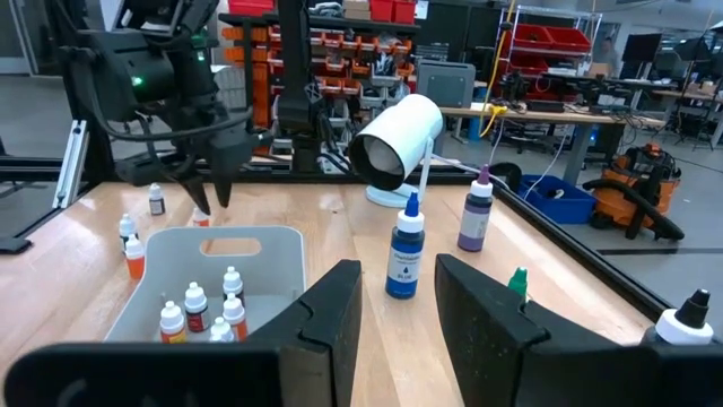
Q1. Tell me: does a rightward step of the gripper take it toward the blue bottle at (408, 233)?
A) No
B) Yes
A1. B)

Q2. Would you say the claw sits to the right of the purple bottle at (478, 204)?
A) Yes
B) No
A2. B)

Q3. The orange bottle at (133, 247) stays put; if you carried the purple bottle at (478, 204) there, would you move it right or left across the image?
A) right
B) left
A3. B)

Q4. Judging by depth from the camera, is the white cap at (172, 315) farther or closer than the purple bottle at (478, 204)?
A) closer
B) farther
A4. A)

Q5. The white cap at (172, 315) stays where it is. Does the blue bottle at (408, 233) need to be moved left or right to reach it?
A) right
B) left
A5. B)

